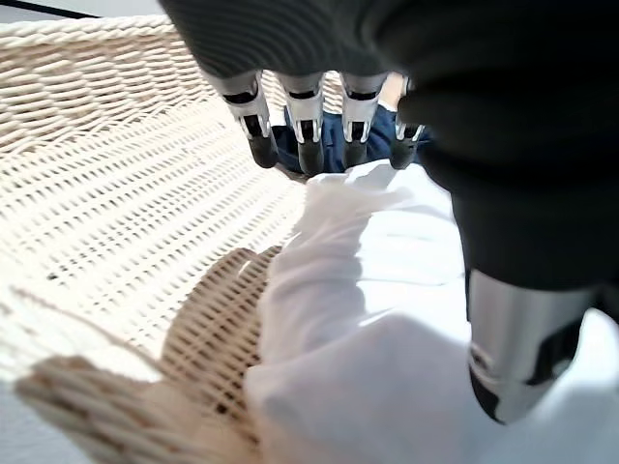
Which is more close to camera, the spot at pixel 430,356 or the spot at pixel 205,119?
The spot at pixel 430,356
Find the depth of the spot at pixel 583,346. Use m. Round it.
0.13 meters
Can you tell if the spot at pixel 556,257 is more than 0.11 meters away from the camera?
No
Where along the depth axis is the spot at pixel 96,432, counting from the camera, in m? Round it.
0.09 meters
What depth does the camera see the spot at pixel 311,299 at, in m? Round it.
0.15 meters
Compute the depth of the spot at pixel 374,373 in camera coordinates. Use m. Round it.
0.11 meters
